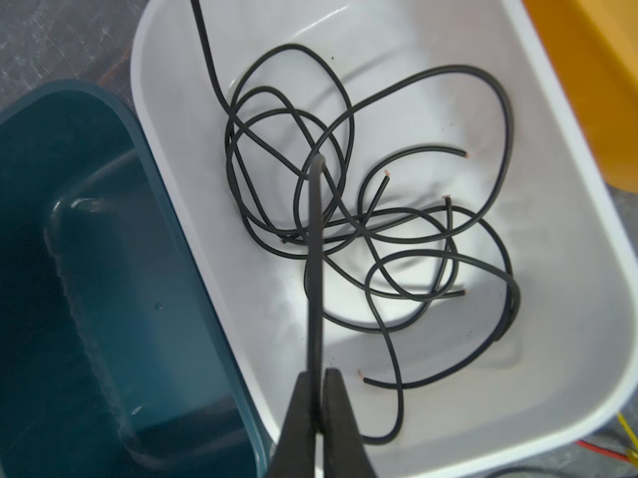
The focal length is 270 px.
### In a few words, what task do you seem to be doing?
Picking or sorting cables

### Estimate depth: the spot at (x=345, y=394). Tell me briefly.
Roughly 81 millimeters from the viewpoint.

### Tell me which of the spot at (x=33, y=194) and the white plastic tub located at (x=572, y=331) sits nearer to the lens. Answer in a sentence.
It looks like the white plastic tub located at (x=572, y=331) is nearer.

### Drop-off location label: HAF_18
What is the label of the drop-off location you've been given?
The drop-off location is labelled HAF_18.

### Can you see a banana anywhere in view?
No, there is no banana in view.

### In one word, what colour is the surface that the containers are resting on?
Grey

